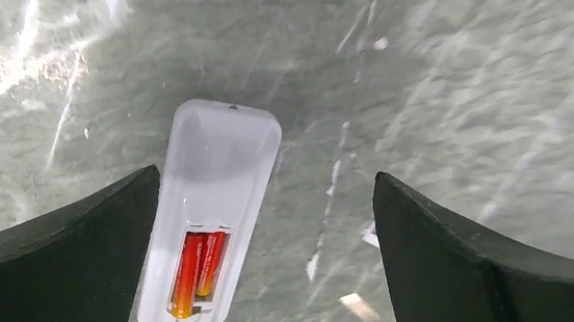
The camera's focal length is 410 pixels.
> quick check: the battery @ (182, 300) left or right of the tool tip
Left.
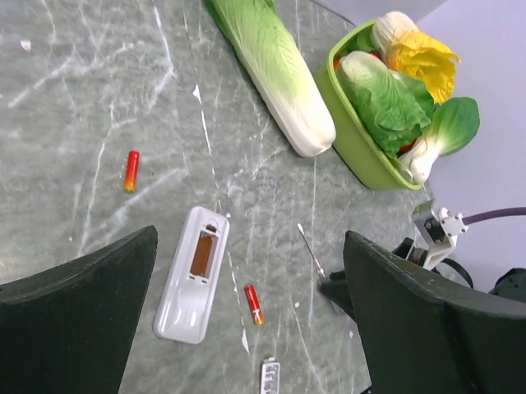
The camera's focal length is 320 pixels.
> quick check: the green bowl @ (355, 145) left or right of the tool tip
Right.
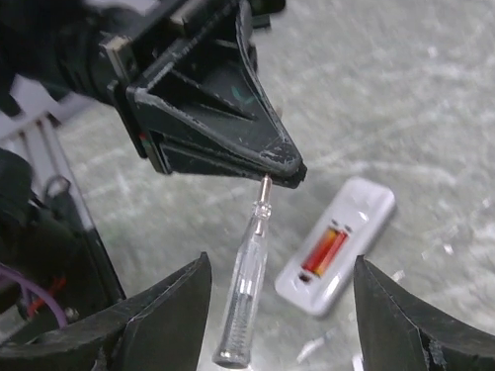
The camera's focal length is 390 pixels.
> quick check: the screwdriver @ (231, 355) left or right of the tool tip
Left.
